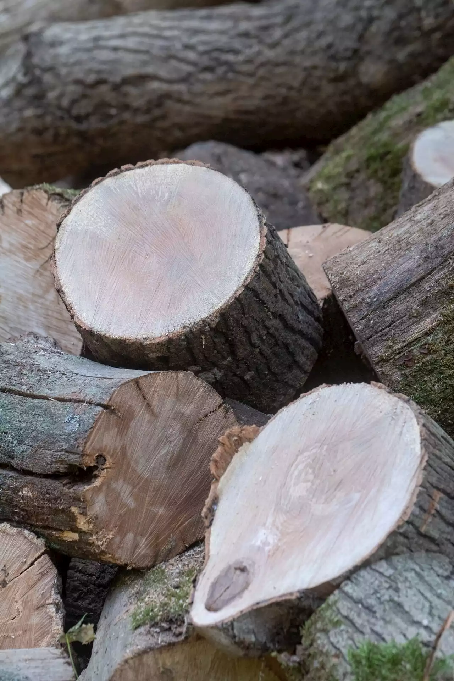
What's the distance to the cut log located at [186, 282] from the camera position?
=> Around 1.152 m
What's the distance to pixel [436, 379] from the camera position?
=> Around 1.153 m
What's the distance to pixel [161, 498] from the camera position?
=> Around 1.103 m
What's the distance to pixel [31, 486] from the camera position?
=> Around 1.087 m
